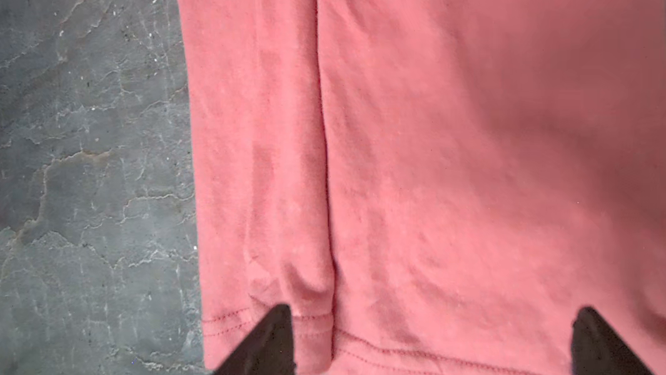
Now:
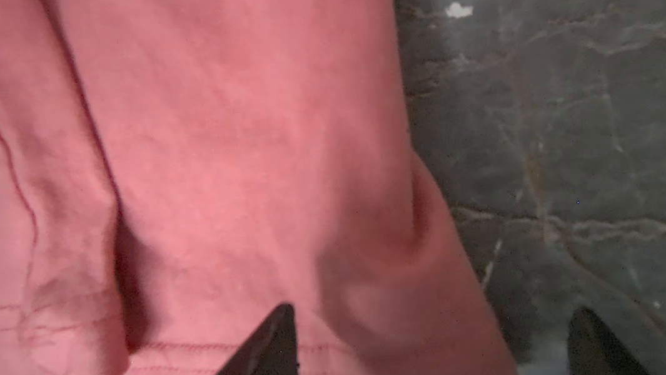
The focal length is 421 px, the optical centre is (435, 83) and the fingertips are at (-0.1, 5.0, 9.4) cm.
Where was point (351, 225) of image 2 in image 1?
[623, 297]
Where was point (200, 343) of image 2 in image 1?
[470, 360]
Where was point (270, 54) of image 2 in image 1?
[569, 162]
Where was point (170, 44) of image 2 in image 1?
[480, 141]
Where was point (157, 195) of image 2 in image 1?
[447, 242]
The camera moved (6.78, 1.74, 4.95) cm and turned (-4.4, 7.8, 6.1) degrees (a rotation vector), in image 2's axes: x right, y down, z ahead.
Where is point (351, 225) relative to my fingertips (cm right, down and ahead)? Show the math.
Same point in image 1: (623, 297)
Lens distortion: small
Corrected for the turn = (623, 297) rotated by (4.4, -7.8, -6.1) degrees = (571, 232)
Shift in x = 571 − 351 = 220 px
Pixels from centre = 571 − 435 = 136 px
Depth = (focal length × move right − pixels from centre × move ahead) ÷ shift = (421 × 6.78 − 136 × 4.95) ÷ 220 = (2854.38 − 673.2) ÷ 220 = 2181.18 ÷ 220 = 9.9 cm
Right of the camera ≈ -2.0 cm
Down from the camera ≈ 3.1 cm
From the fingertips = (right, down, depth) − fingertips = (-2.0, 3.1, 9.9) − (-0.1, 5.0, 9.4) = (-1.9, -1.9, 0.5) cm
Between the fingers? maybe
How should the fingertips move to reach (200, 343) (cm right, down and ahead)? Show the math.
Same point in image 1: (470, 360)
Lens distortion: small
Corrected for the turn = (470, 360) rotated by (4.4, -7.8, -6.1) degrees = (438, 312)
Shift in x = 438 − 200 = 238 px
Pixels from centre = 438 − 435 = 3 px
Depth = (focal length × move right − pixels from centre × move ahead) ÷ shift = (421 × 6.78 − 3 × 4.95) ÷ 238 = (2854.38 − 14.85) ÷ 238 = 2839.53 ÷ 238 = 11.9 cm
Right of the camera ≈ -6.6 cm
Down from the camera ≈ 6.9 cm
From the fingertips = (right, down, depth) − fingertips = (-6.6, 6.9, 11.9) − (-0.1, 5.0, 9.4) = (-6.5, 1.9, 2.5) cm
Between the fingers? no
